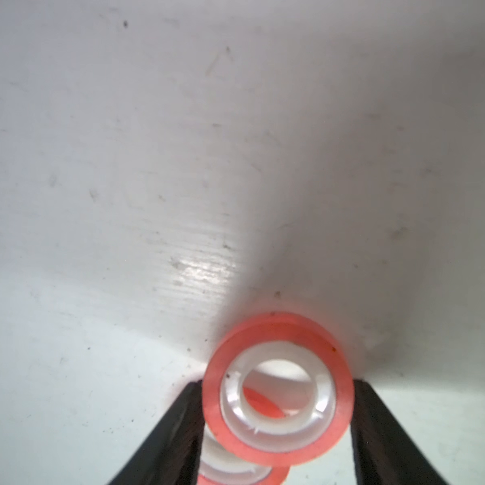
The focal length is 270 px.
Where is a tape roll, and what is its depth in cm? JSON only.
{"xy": [272, 441], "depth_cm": 9.3}
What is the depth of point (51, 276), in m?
0.097
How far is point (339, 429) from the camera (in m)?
0.090
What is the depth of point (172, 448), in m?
0.067
